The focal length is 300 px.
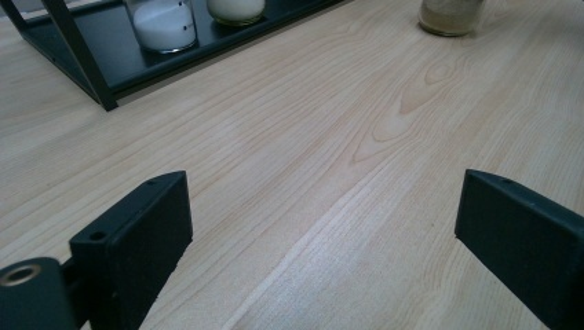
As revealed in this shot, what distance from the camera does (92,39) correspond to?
1.235 ft

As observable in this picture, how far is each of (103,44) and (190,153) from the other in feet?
0.779

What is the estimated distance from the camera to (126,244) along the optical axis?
0.205 ft

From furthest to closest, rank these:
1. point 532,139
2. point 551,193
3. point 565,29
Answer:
point 565,29 → point 532,139 → point 551,193

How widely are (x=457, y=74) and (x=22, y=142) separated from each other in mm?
449

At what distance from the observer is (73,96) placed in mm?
302

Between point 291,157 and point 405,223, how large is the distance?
0.100 m

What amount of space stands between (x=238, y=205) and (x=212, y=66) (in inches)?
8.38

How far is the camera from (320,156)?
248 millimetres

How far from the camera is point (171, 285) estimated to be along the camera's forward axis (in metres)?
0.167

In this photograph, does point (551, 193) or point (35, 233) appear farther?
point (551, 193)

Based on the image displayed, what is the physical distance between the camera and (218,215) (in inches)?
7.95

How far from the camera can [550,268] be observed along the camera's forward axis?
0.067 m

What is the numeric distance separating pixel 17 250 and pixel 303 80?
0.923ft

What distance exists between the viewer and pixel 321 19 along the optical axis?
1.522ft

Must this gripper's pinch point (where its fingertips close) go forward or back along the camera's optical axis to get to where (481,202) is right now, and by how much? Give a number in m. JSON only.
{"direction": "back", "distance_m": 0.026}

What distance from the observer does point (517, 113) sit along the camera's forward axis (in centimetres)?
30.0

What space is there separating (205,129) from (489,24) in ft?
1.581

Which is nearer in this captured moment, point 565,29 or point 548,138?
point 548,138

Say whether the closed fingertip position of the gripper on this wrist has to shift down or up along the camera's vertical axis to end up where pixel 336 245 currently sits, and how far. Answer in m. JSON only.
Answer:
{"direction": "down", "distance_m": 0.043}

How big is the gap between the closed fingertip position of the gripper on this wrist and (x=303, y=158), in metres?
0.132

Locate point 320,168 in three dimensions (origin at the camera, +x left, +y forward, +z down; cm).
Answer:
(-2.2, 23.7, 0.2)

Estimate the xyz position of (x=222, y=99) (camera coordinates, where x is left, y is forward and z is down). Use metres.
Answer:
(0.071, 0.305, -0.067)

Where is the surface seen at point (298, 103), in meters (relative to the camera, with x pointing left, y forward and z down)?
(-0.006, 0.304, -0.063)

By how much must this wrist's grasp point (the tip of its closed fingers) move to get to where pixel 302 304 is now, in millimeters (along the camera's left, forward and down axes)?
(4, 48, 68)

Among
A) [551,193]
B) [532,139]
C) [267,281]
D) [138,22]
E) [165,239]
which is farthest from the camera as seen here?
[138,22]

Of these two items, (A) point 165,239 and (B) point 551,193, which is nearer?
(A) point 165,239
